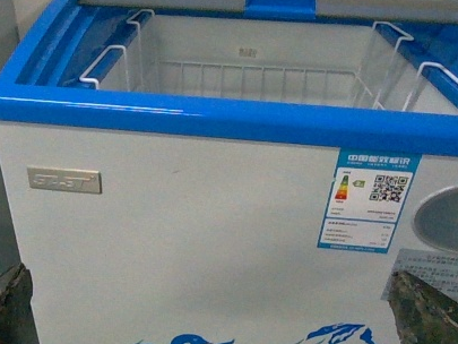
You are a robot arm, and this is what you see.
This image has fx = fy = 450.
How far would my fingertips travel in a straight line to get to the fridge at pixel (260,120)? Measure in cm. Just the number.
28.0
